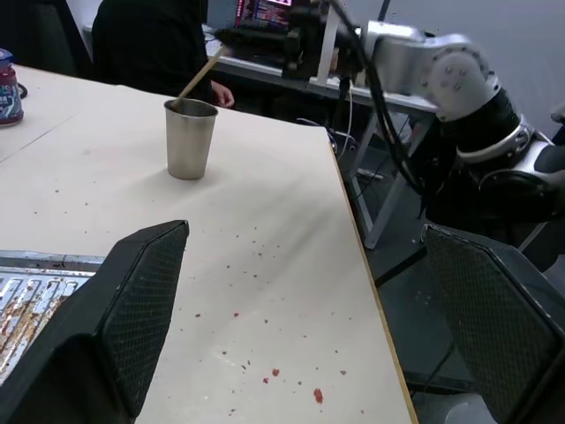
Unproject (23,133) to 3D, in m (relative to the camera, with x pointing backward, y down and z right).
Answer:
(-0.441, -0.103, -0.329)

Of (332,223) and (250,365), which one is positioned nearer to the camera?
(250,365)

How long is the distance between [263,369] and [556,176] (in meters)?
0.303

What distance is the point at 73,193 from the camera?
364 millimetres

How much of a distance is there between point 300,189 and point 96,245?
10.50 inches

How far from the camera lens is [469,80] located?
299 mm

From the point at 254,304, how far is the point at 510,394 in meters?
0.241

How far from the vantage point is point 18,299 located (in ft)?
0.799

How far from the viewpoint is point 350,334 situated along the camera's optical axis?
0.961ft

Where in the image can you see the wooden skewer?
[197, 79]

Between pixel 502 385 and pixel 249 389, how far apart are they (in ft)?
0.646

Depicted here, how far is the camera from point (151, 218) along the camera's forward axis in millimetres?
358

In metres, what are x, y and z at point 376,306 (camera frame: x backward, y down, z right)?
(-0.328, 0.088, 0.090)

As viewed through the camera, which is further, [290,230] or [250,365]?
[290,230]

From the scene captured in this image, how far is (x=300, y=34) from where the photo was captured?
0.306 m

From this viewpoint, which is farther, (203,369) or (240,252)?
(240,252)

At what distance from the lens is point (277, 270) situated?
1.100 ft

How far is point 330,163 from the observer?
1.928 feet
